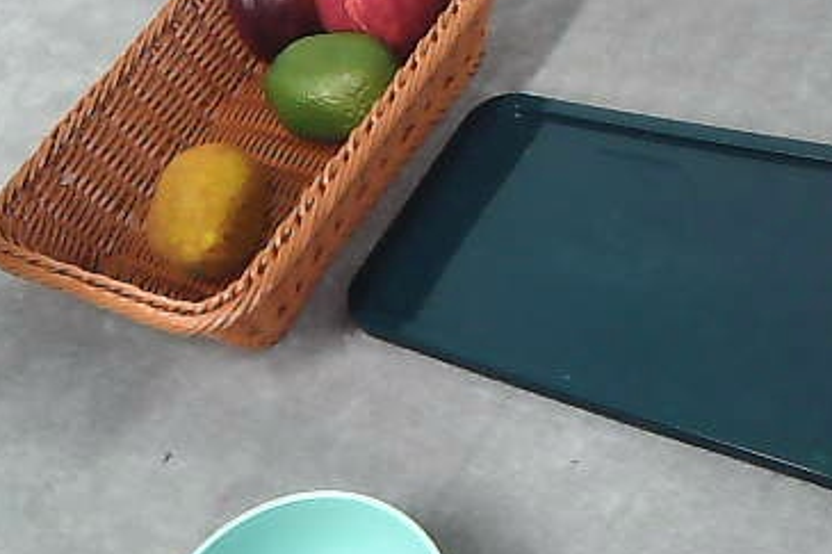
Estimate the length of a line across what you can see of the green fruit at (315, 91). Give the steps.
True size: about 6.2 cm
Edges: (287, 126), (363, 35)
Size in pixels = sqrt((363 - 287)^2 + (126 - 35)^2) = 119 px
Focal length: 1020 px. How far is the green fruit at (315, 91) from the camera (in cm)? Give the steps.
Distance from the camera = focal length * true size / size in pixels = 1020 * 6.2 / 119 = 53.1 cm
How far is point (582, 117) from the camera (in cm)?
52.8
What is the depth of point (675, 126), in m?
0.506
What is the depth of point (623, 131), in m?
0.517
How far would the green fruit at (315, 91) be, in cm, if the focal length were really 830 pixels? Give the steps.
Distance from the camera = focal length * true size / size in pixels = 830 * 6.2 / 119 = 43.2 cm
